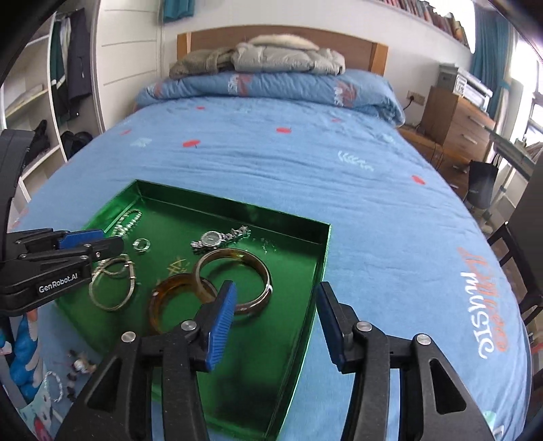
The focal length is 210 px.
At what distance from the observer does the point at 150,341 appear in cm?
6.6

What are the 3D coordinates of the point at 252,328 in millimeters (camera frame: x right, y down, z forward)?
(-22, 87, 173)

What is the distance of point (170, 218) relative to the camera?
0.847 feet

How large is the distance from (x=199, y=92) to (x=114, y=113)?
67.0 centimetres

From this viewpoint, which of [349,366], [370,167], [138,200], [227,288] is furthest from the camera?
[370,167]

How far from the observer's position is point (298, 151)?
44.2 centimetres

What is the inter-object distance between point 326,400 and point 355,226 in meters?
0.222

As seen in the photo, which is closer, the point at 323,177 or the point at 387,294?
the point at 387,294

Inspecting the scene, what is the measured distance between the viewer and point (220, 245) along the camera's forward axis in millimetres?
228

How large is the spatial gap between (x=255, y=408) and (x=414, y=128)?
1820 millimetres

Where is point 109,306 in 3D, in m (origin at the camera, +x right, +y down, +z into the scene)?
(-0.179, 0.081, 0.160)

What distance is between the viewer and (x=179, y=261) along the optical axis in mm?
214

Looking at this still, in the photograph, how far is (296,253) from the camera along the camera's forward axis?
0.772 feet

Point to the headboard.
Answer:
(351,50)

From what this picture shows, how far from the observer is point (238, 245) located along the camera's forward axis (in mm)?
238

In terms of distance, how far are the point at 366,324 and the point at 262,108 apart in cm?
82.7

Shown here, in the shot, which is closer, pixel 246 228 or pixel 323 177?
pixel 246 228

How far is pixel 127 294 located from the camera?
17.5cm
